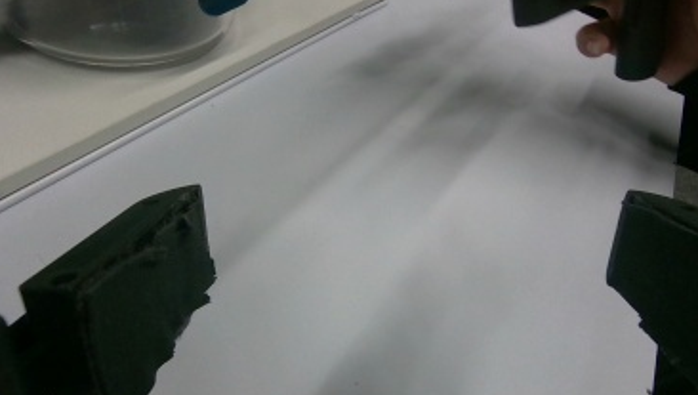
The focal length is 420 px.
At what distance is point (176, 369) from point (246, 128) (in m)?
0.13

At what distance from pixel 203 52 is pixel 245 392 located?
0.19 metres

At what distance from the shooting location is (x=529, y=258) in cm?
21.4

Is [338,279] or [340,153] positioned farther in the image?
[340,153]

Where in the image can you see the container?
(109, 18)

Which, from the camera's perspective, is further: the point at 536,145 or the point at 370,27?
the point at 370,27

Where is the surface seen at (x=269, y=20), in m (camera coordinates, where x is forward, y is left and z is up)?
(0.289, 0.055, 0.124)

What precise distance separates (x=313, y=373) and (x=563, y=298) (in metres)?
0.13

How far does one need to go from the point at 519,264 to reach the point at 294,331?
0.392 ft

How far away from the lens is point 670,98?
1.195 ft

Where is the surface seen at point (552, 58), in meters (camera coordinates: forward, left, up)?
(0.365, -0.186, 0.128)

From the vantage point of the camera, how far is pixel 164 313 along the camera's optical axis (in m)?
0.08

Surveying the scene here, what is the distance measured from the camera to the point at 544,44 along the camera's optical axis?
15.03 inches

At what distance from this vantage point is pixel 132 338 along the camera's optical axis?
0.228ft

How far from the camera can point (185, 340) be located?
160 mm

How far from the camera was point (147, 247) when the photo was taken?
7.3 cm

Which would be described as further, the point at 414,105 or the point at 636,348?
the point at 414,105

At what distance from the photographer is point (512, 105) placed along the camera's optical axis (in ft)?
0.99
